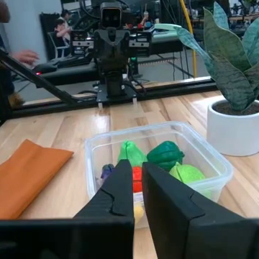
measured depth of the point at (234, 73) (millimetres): 355
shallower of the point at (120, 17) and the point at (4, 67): point at (120, 17)
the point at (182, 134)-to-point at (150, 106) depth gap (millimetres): 312
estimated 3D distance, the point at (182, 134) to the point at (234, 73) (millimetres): 117
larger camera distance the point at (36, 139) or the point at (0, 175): point at (36, 139)
